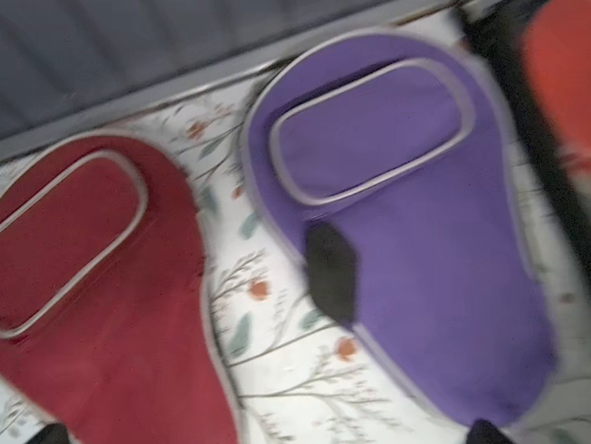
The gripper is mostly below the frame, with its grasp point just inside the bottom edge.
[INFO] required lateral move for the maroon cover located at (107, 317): left
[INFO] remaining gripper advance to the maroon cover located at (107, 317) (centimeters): 16
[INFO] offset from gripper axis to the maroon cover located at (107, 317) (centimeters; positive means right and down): (-11, 10)
